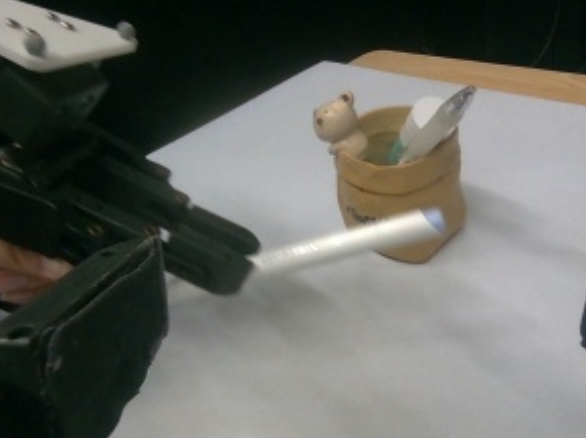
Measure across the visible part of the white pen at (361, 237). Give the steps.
Real size ≈ 9.1 cm
Endpoints: (252, 262), (444, 220)
Size in the image = √((444 - 252)² + (262 - 220)²) = 197 px
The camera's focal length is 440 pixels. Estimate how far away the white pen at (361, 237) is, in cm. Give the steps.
Depth = focal length × real size / size in the image = 440 × 9.1 / 197 = 20.3 cm
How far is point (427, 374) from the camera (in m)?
0.223
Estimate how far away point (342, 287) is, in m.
0.286
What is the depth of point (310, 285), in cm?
29.4
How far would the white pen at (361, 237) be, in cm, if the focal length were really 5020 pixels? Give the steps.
Depth = focal length × real size / size in the image = 5020 × 9.1 / 197 = 231.9 cm
